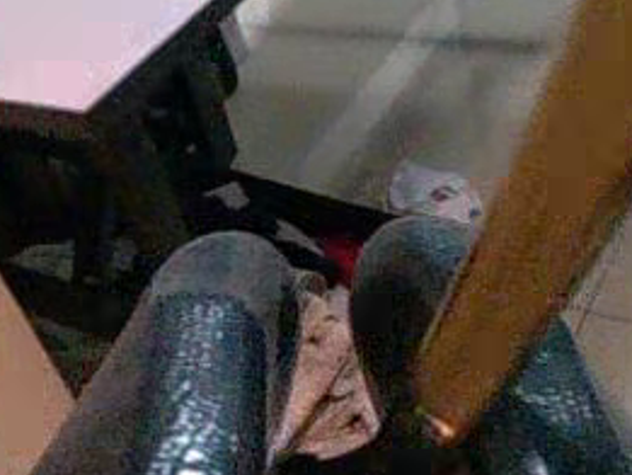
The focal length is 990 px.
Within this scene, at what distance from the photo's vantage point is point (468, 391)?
0.07 meters

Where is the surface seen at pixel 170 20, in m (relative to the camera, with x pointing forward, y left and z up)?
(0.496, 0.075, 0.112)

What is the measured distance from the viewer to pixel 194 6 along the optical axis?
50.3cm

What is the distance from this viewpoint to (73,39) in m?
0.50

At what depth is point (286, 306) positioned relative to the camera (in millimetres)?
88

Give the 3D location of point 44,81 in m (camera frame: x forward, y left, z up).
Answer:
(0.473, 0.134, 0.077)

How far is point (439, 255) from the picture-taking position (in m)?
0.09

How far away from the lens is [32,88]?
0.47m

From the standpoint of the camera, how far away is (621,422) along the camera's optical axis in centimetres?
7.0

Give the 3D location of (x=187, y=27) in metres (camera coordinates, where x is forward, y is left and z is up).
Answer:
(0.493, 0.066, 0.107)

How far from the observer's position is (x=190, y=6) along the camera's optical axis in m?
0.50

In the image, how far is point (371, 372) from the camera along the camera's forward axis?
0.09 meters
